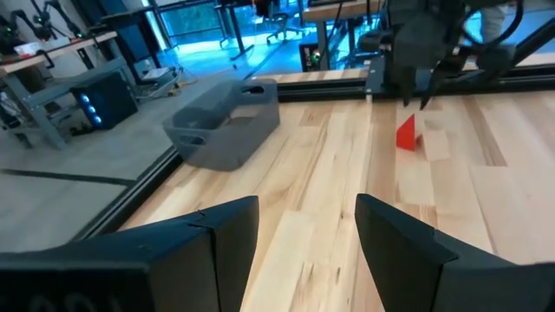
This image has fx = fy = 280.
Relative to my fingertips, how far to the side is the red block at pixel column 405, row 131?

0.172 meters right

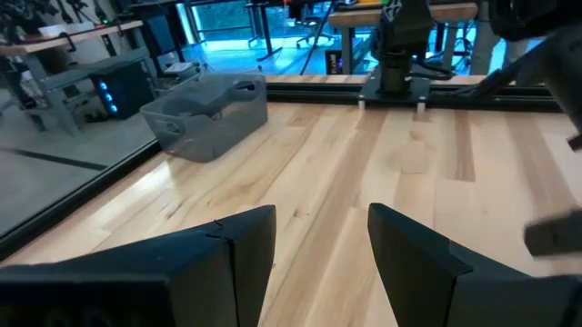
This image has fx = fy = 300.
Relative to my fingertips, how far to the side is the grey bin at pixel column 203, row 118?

0.145 meters left

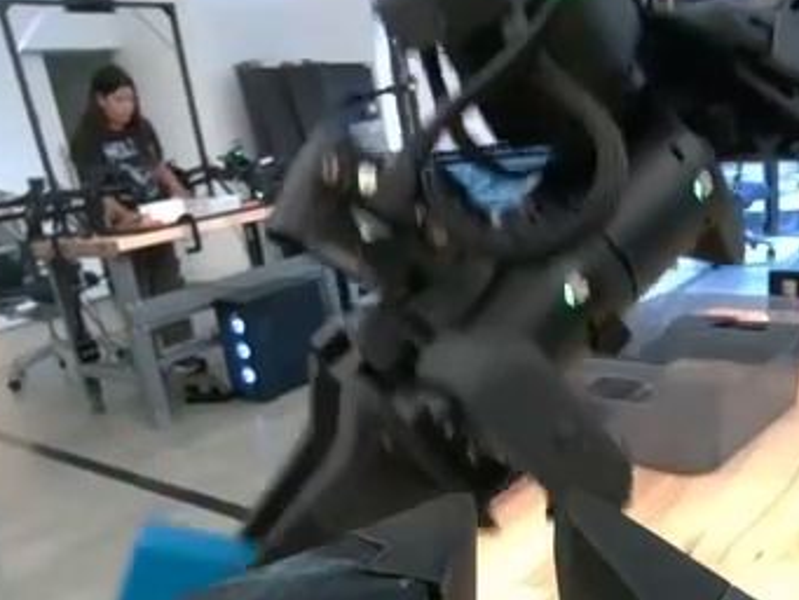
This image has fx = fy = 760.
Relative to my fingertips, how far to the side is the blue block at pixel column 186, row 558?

0.090 meters left

